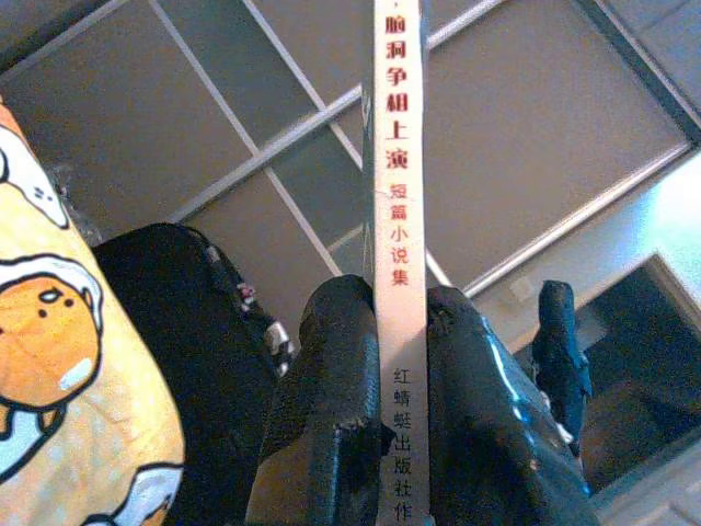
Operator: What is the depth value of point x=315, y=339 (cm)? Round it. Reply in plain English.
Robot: It's about 7 centimetres away.
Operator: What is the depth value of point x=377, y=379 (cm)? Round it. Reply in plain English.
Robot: It's about 7 centimetres away.
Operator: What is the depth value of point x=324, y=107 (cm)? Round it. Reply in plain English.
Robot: It's about 119 centimetres away.
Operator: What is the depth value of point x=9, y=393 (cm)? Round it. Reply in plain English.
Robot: It's about 32 centimetres away.
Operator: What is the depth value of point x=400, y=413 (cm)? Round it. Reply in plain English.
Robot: It's about 7 centimetres away.
